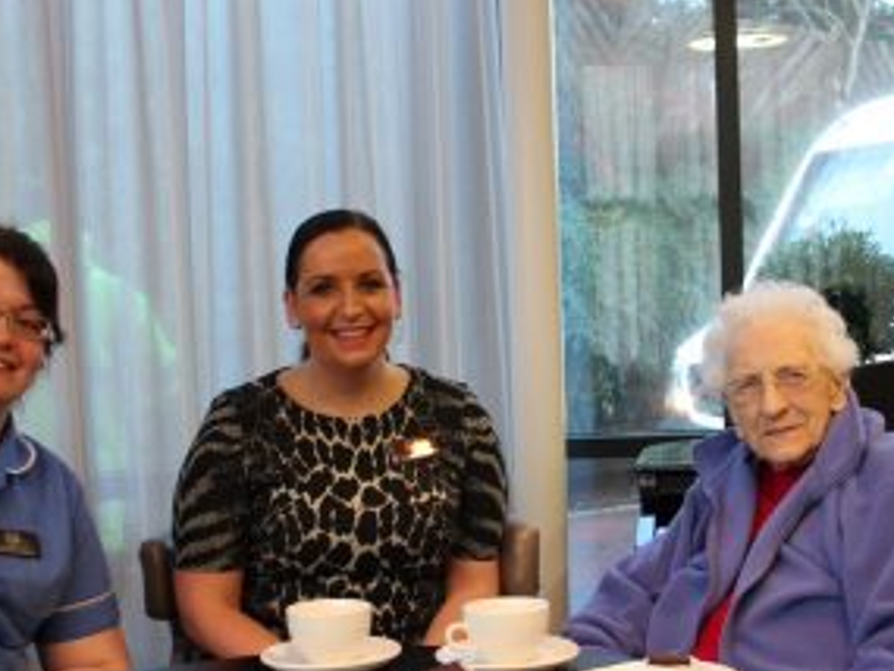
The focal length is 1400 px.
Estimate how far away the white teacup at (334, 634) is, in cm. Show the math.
Edges: (285, 624), (373, 624)
Actual size ≈ 11.0 cm
Apparent size = 373 − 285 = 88 px
Depth = focal length × actual size ÷ apparent size = 1400 × 11.0 ÷ 88 = 175.0 cm
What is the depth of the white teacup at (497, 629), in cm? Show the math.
Edges: (446, 630), (548, 630)
Actual size ≈ 12.5 cm
Apparent size = 548 − 446 = 102 px
Depth = focal length × actual size ÷ apparent size = 1400 × 12.5 ÷ 102 = 171.6 cm
